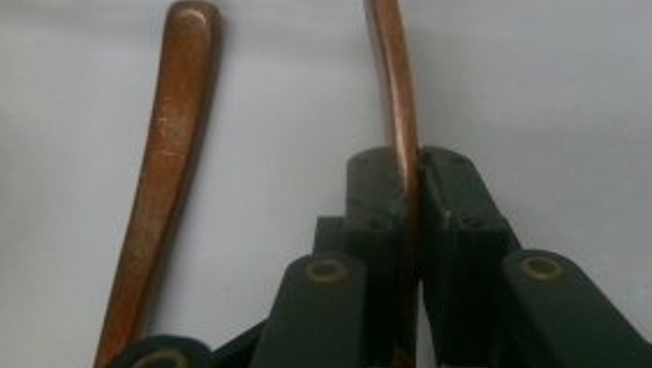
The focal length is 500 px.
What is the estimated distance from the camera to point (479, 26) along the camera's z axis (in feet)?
0.388

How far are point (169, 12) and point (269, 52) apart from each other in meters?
0.029

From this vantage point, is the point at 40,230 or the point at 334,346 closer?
the point at 334,346

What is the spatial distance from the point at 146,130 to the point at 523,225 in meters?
0.103

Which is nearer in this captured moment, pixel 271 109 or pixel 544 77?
pixel 544 77

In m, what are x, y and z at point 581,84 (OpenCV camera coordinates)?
(0.058, -0.023, 0.110)

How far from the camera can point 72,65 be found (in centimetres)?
15.5

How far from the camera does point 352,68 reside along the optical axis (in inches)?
5.00

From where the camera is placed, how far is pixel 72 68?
6.08 inches

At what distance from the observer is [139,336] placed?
13.2cm

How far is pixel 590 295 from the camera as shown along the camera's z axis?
62 mm

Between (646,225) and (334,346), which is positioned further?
(646,225)

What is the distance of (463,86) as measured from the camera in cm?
11.8

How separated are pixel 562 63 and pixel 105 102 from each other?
0.408ft

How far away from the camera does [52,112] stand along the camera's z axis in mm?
154

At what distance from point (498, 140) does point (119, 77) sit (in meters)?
0.108

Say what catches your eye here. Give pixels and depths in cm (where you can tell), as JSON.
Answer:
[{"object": "wooden spoon", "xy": [394, 61]}, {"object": "white mat", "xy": [565, 17], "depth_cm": 11.2}]

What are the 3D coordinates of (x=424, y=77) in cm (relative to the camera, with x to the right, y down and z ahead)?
(2.4, -2.6, 12.1)
